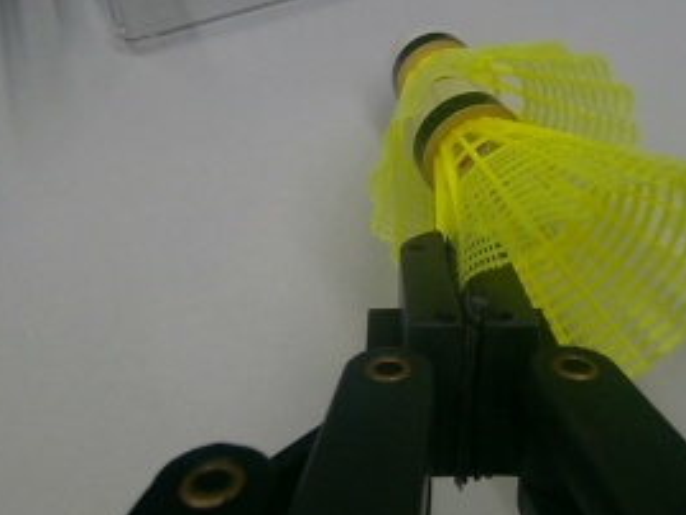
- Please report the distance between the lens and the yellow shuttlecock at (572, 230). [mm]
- Along the camera's viewing axis, the yellow shuttlecock at (572, 230) is 116 millimetres out.
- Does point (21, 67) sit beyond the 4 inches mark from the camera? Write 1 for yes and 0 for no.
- 1
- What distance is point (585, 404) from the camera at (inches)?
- The distance from the camera to point (585, 404) is 2.4 inches.
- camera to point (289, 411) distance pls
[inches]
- Looking through the camera, point (289, 411) is about 5.3 inches away.
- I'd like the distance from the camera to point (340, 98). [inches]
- Point (340, 98) sits 7.4 inches from the camera.
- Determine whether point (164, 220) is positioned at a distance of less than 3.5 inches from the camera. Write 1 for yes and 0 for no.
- 0
